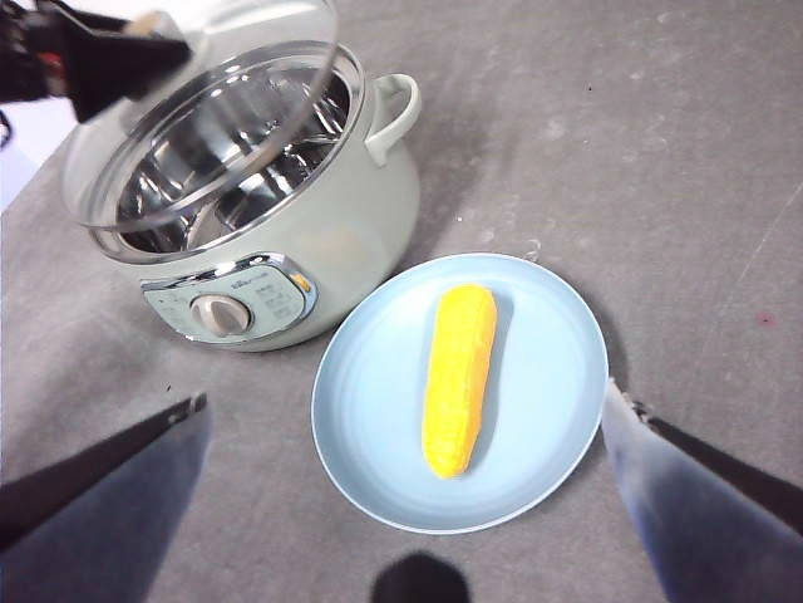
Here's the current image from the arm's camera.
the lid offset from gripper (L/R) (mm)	left: 213
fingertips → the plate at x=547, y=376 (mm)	249
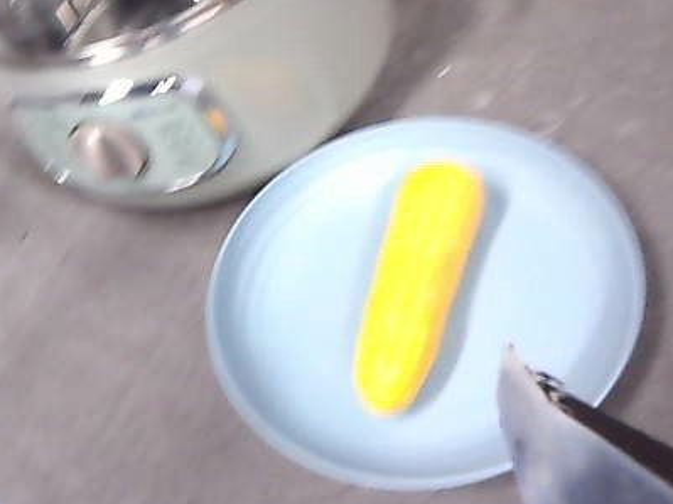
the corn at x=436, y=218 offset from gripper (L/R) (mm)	right: 92
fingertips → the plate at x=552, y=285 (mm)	264
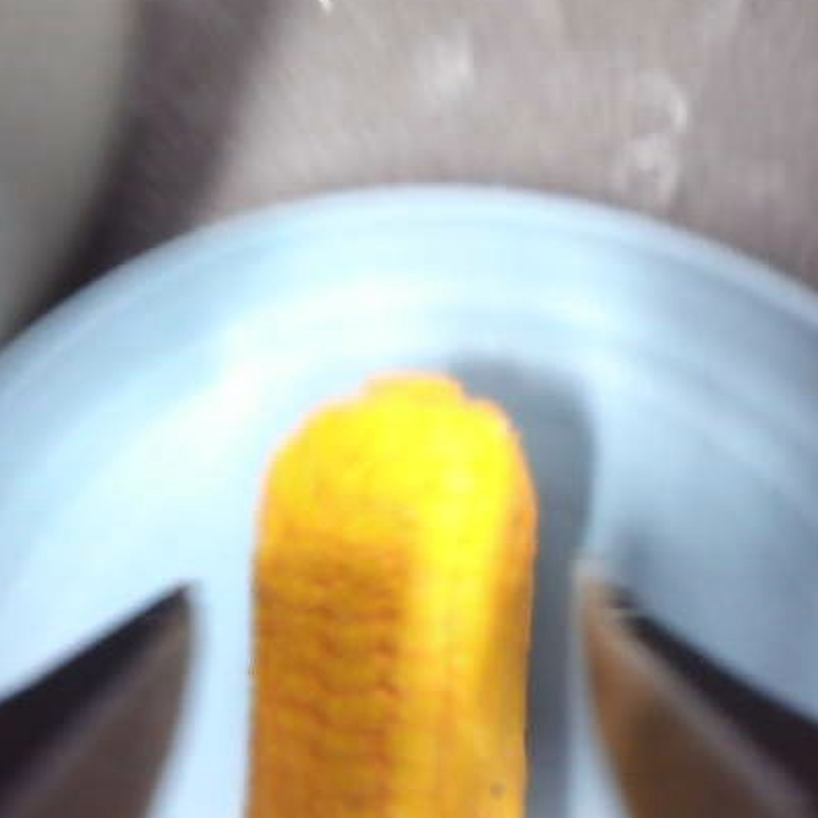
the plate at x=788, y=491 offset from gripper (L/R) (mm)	right: 60
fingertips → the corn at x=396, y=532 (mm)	17
